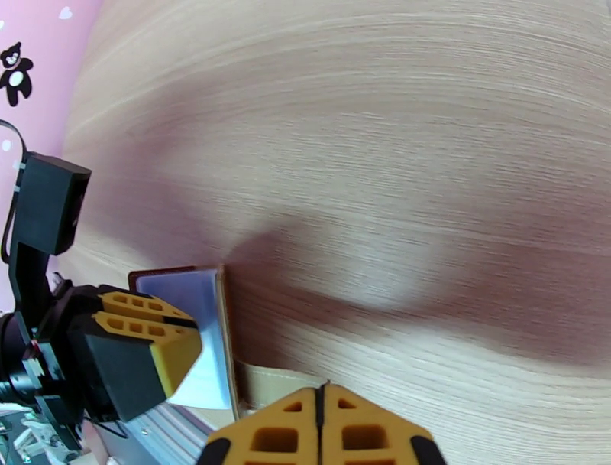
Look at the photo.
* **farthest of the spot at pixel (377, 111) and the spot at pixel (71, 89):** the spot at pixel (71, 89)
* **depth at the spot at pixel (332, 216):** 156 mm
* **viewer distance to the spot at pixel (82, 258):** 355 mm
